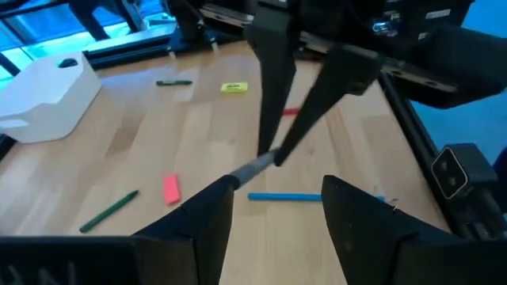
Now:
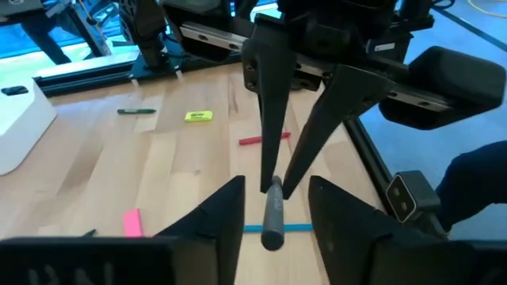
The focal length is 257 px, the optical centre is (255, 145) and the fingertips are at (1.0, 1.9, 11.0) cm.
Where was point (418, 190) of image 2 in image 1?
[471, 164]
